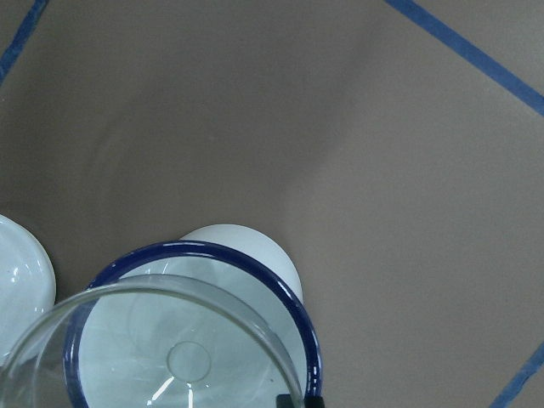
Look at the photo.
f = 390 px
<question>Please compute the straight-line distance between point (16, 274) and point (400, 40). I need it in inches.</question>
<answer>roughly 11.3 in</answer>
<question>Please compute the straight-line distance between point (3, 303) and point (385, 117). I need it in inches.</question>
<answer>roughly 10.9 in</answer>
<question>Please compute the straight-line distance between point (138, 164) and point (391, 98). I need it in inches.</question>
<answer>roughly 6.6 in</answer>
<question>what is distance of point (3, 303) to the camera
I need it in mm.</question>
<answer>roughly 259 mm</answer>
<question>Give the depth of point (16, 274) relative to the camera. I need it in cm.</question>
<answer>roughly 25.6 cm</answer>
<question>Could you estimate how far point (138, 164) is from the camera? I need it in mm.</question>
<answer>roughly 260 mm</answer>
